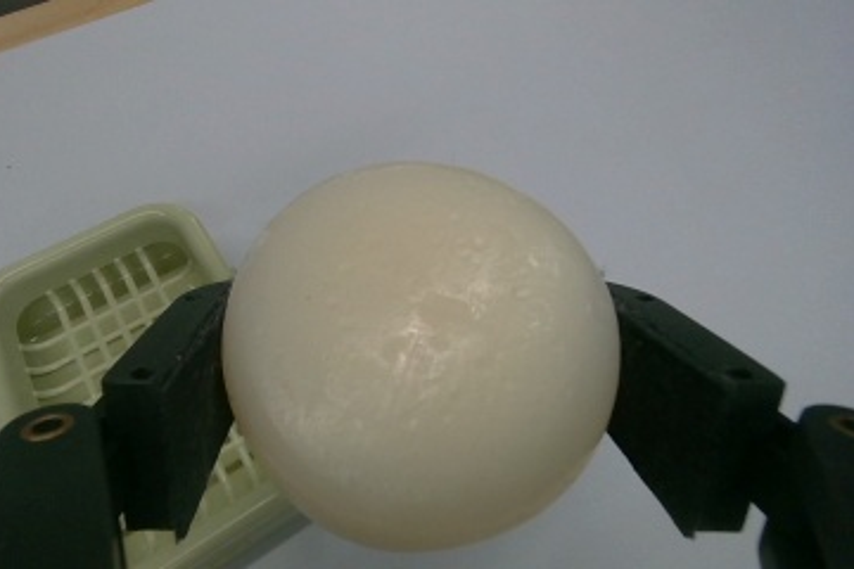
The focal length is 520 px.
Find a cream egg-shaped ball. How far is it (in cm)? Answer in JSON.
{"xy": [421, 325], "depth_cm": 7.1}
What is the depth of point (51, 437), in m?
0.063
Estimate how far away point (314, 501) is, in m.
0.069
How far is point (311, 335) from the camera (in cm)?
7.3
